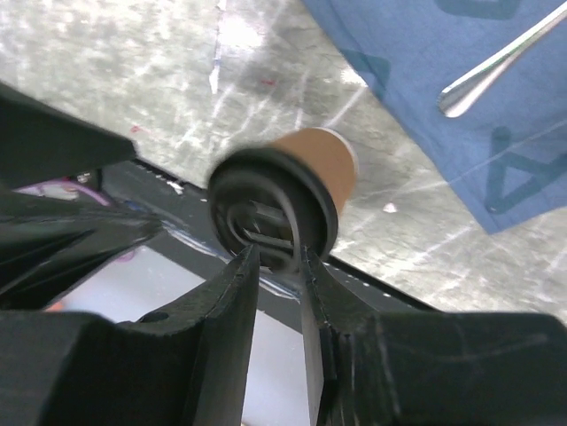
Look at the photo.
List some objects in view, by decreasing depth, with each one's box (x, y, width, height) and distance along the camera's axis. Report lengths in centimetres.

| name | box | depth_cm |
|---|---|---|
| blue cloth | [304, 0, 263, 233] | 21.8 |
| silver metal utensil | [438, 1, 129, 117] | 21.4 |

